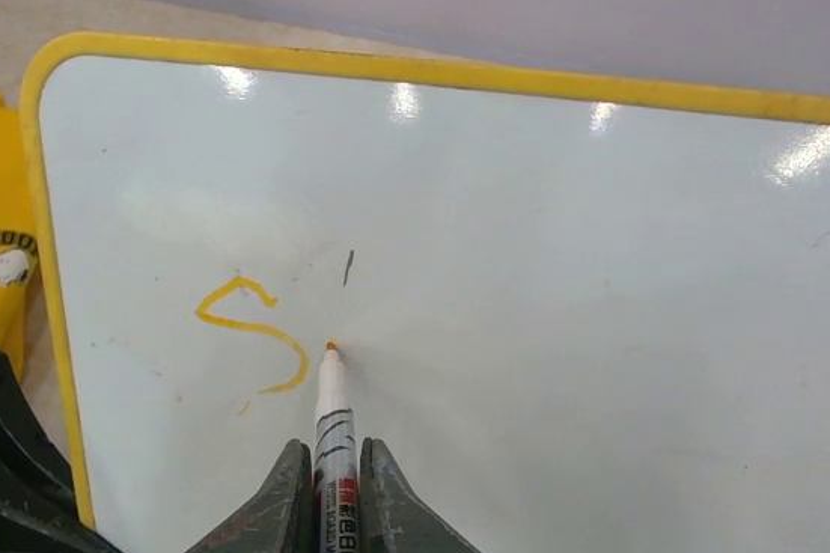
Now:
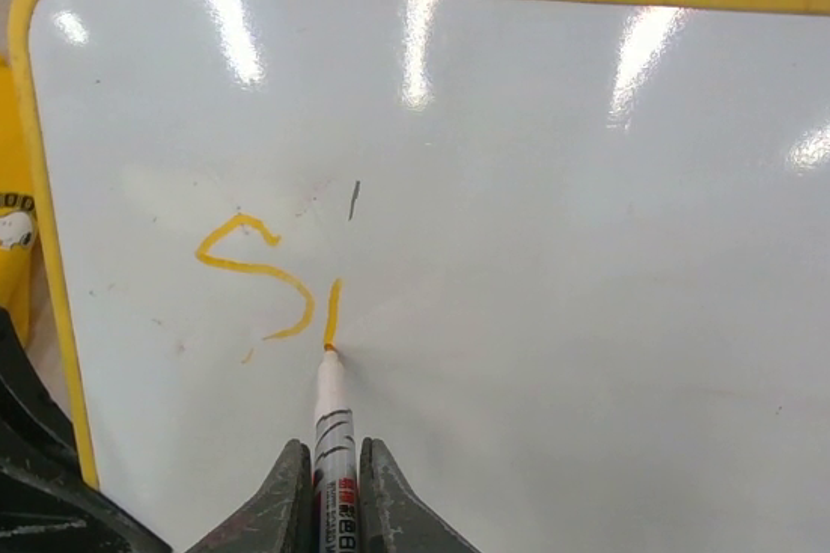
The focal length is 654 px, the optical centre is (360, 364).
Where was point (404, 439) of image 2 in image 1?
hidden
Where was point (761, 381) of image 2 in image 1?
[729, 443]
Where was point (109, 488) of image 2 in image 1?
[105, 529]
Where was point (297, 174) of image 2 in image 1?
[294, 241]
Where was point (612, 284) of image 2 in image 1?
[590, 350]
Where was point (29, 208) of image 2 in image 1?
[26, 248]
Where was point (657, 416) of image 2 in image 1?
[633, 473]
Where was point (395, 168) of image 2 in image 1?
[387, 239]
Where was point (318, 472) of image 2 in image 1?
on the gripper
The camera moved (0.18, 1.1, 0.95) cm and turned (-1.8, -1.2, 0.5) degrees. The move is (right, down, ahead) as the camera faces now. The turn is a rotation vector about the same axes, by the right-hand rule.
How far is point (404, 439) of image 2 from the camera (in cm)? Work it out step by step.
In image 1: hidden, so can't triangulate
Depth by eye ≈ 21.0 cm
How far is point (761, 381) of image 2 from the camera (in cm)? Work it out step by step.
In image 1: (729, 443)
Lens distortion: small
Without the rotation = (729, 443) rotated by (1.8, 1.2, -0.5) degrees = (747, 420)
Shift in y = 420 − 381 = 39 px
Pixels from centre = 420 − 364 = 56 px
Depth = (focal length × move down − pixels from centre × move ahead) ÷ shift = (654 × 1.1 − 56 × 0.95) ÷ 39 = (719.4 − 53.2) ÷ 39 = 666.2 ÷ 39 = 17.1 cm
